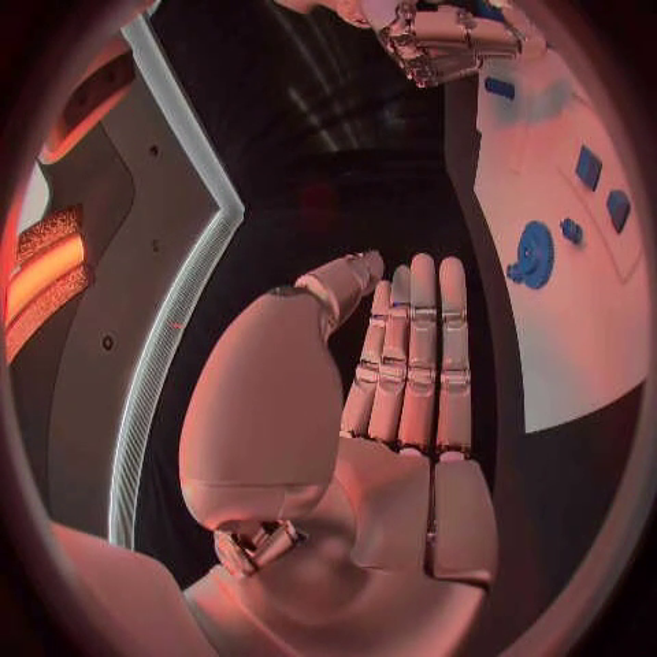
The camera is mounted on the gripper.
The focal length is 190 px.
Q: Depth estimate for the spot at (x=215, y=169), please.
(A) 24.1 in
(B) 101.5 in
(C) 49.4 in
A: C
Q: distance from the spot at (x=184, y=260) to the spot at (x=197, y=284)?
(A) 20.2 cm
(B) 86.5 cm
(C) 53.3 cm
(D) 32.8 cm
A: A
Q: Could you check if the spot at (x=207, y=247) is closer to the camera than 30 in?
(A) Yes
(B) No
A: B
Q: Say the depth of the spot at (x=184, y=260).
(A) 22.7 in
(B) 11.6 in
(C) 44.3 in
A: C
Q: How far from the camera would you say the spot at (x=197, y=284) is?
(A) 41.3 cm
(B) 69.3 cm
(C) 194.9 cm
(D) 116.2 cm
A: D
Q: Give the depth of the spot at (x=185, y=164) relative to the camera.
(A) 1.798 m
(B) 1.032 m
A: B
